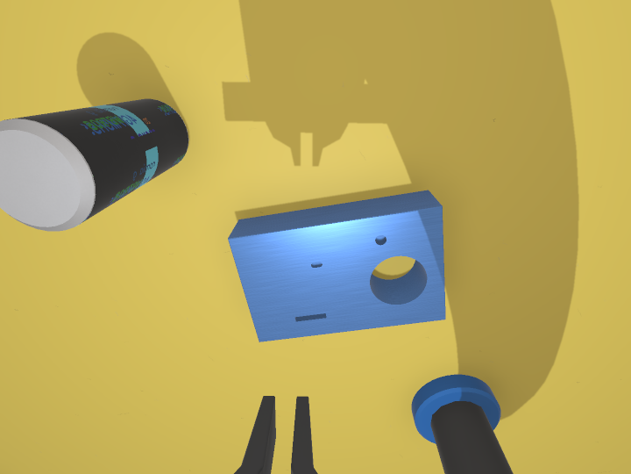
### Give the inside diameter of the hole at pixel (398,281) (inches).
1.8 inches

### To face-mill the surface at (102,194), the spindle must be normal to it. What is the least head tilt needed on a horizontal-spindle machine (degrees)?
0°

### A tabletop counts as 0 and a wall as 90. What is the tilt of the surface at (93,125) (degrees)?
90°

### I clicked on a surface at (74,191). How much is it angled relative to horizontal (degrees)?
0°

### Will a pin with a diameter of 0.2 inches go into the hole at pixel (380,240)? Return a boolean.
true

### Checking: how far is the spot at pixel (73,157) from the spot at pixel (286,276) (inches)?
6.6 inches

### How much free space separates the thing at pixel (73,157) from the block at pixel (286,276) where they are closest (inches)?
2.6 inches

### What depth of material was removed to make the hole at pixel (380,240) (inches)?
0.3 inches

